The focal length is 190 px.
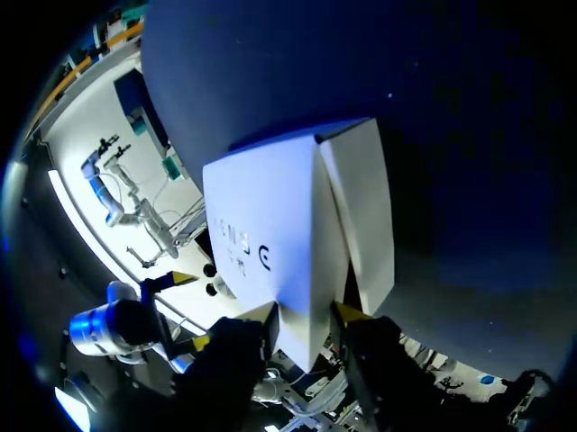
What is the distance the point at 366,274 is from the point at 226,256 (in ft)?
0.44

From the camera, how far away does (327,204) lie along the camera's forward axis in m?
0.08

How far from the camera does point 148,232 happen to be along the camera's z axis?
1182 millimetres

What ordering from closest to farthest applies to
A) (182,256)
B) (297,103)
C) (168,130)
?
1. (297,103)
2. (168,130)
3. (182,256)

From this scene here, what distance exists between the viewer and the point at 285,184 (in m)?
0.08

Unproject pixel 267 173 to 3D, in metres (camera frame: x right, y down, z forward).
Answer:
(-0.017, -0.029, 0.090)

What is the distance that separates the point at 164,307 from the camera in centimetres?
251.1

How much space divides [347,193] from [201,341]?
277 millimetres

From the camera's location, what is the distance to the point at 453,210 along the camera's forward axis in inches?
2.80

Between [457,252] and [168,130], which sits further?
[168,130]

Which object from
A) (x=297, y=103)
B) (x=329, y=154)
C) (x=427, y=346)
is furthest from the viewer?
(x=427, y=346)

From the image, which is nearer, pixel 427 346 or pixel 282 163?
pixel 282 163

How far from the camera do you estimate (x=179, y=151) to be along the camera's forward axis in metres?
0.48

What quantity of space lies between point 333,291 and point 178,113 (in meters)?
0.41

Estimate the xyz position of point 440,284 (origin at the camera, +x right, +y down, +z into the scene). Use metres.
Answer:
(0.102, 0.040, 0.108)

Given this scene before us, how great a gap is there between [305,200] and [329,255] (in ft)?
0.10

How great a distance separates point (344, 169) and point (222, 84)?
0.15 meters

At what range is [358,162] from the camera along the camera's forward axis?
7.4cm

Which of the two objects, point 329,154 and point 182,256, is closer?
point 329,154

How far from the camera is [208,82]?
0.435 ft

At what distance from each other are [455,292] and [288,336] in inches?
5.11

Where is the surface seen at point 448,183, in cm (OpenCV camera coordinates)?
(6.8, -2.2, 6.6)

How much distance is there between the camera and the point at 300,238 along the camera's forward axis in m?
0.08
